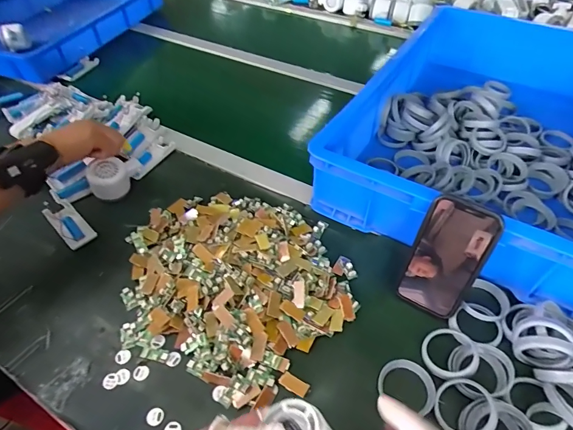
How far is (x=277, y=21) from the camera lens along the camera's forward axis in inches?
51.36

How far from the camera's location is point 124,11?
119.3cm

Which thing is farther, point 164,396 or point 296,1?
point 296,1

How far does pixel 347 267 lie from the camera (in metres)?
0.515

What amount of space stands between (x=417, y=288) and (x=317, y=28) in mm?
1078

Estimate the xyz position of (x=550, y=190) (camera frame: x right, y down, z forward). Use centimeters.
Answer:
(43.6, -4.1, 61.1)

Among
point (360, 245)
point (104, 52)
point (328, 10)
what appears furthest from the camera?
point (328, 10)

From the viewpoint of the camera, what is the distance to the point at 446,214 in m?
0.422

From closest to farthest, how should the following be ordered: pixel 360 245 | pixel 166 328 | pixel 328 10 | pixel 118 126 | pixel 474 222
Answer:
1. pixel 474 222
2. pixel 166 328
3. pixel 360 245
4. pixel 118 126
5. pixel 328 10

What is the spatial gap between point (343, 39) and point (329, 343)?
1083mm

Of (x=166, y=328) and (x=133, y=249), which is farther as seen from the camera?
(x=133, y=249)

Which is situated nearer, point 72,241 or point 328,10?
point 72,241

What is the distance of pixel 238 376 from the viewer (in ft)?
1.363

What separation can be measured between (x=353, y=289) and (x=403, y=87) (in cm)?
49.4

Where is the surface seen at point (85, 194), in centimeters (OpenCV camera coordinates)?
(-34.6, -3.6, 63.9)

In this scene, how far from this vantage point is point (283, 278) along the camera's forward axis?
1.578 ft

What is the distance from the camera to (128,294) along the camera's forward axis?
497mm

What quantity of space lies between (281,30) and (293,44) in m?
0.087

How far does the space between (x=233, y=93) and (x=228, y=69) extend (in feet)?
0.162

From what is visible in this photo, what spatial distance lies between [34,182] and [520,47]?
41.42 inches

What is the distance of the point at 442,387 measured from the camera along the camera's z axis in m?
0.402

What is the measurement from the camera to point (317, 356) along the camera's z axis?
17.00 inches

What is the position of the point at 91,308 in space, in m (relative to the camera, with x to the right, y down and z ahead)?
(-0.262, 0.126, 0.498)
